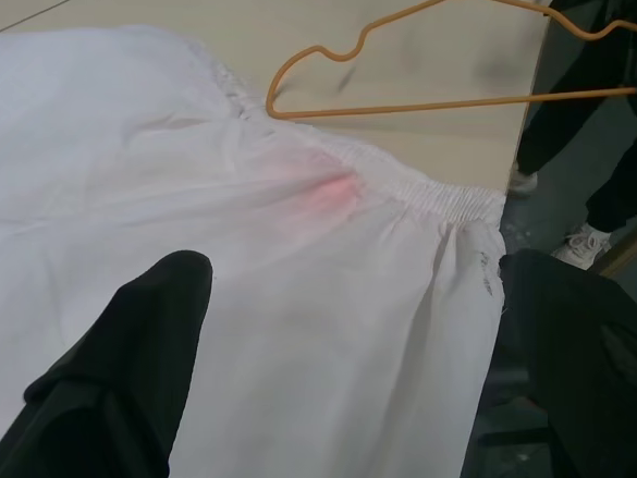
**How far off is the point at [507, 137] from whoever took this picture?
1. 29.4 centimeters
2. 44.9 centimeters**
1.

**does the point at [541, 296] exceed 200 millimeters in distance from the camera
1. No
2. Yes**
1.

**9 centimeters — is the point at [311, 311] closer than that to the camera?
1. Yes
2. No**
2.

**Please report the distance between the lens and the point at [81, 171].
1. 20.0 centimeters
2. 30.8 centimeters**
1.

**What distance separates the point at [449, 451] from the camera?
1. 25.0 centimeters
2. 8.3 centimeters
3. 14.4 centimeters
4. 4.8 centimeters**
3.

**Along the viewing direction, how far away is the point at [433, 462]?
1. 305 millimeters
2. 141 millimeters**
2.

